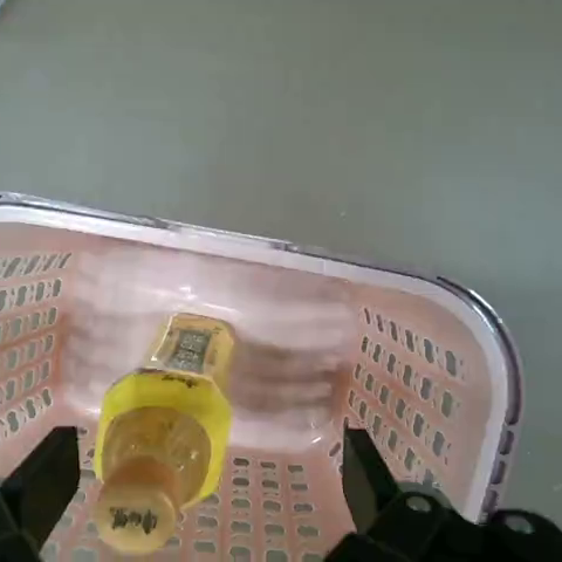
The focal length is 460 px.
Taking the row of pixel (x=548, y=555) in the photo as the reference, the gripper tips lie above it.
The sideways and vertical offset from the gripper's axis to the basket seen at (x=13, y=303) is 0.137 m to the left and 0.023 m up.
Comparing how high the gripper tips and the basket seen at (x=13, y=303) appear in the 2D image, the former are lower.
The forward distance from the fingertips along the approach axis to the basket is 0.135 m.
